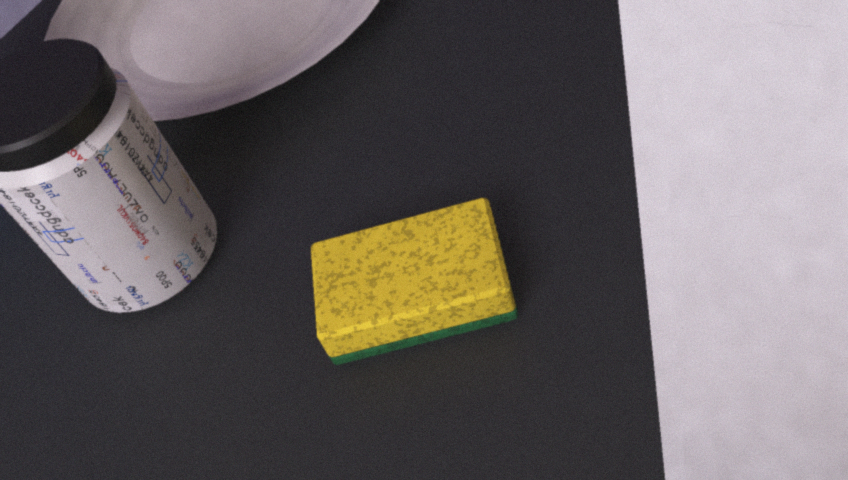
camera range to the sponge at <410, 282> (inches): 16
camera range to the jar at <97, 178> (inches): 16
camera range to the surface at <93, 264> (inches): 17
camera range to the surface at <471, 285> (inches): 16
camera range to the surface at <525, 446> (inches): 15
